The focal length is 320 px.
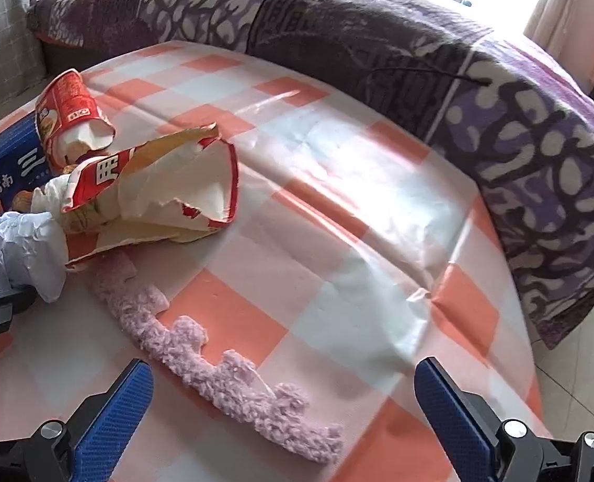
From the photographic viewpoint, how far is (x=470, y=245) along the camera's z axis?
21.6cm

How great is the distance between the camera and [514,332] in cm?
18.7

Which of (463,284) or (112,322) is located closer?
(112,322)

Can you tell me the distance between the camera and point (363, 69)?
31.6cm

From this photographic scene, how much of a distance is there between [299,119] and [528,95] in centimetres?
24.5

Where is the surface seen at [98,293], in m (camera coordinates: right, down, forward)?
(-0.102, 0.025, 0.142)

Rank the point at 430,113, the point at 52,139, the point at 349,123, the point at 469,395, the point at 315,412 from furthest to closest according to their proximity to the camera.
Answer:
the point at 430,113 → the point at 349,123 → the point at 52,139 → the point at 315,412 → the point at 469,395

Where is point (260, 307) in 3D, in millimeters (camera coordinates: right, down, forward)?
(-18, 33, 155)

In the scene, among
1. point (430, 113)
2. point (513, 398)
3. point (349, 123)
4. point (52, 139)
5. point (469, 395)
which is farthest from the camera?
point (430, 113)

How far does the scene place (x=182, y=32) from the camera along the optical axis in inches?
16.38

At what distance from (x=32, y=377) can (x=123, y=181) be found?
0.114m

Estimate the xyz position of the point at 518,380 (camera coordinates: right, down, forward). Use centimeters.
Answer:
(15.3, 9.0, 16.6)

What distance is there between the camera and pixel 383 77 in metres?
0.309

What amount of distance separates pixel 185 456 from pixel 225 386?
3.8 centimetres

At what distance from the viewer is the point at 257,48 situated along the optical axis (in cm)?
36.7

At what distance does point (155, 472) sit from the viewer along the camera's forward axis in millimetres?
102

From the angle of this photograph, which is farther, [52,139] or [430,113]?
[430,113]

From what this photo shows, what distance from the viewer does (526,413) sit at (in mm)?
145

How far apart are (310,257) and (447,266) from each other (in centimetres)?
9.4

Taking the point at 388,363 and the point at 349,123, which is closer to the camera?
the point at 388,363

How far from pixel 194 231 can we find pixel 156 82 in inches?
8.31

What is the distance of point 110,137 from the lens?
21.3 centimetres
